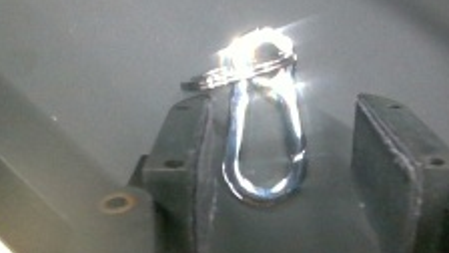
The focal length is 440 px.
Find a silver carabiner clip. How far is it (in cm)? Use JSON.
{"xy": [263, 73], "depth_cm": 12.8}
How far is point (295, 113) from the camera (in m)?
0.127
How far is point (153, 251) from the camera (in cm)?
5.8
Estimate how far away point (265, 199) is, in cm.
12.4
